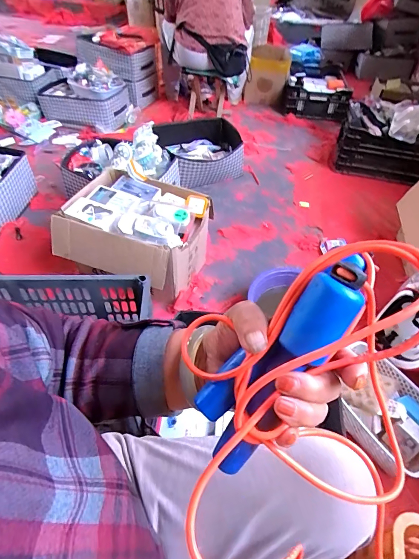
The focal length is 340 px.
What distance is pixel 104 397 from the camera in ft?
1.02

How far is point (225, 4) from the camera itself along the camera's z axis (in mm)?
1640

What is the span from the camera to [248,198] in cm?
154.2

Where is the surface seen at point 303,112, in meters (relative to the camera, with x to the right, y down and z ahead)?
(0.611, -1.083, 2.177)

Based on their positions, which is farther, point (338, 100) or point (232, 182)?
point (338, 100)

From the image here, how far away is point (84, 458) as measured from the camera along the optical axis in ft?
0.80

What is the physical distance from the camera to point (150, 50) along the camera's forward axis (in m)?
2.21

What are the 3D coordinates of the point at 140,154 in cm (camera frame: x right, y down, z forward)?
(-27.3, -49.1, 132.3)

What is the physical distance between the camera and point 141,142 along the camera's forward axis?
4.564 feet

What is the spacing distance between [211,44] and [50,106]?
1.20 metres

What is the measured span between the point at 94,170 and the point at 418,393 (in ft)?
4.33

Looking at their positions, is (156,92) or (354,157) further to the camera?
(156,92)

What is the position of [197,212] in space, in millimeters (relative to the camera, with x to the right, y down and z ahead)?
(-36, -208, 1040)

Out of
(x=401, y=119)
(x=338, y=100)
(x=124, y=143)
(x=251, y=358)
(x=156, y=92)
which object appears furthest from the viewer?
(x=156, y=92)

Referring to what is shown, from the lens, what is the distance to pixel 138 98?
7.300 feet

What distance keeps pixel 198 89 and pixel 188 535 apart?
2.49 m

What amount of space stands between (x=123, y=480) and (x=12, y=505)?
0.284ft

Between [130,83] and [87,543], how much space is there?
245.4cm

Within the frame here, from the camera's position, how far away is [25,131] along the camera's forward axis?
6.843 feet

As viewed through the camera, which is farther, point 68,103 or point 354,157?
point 68,103

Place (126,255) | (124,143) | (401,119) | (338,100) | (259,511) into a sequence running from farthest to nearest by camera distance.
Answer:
(338,100) → (401,119) → (124,143) → (126,255) → (259,511)

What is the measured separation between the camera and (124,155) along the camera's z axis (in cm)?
135.6

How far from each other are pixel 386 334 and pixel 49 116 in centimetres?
253.8
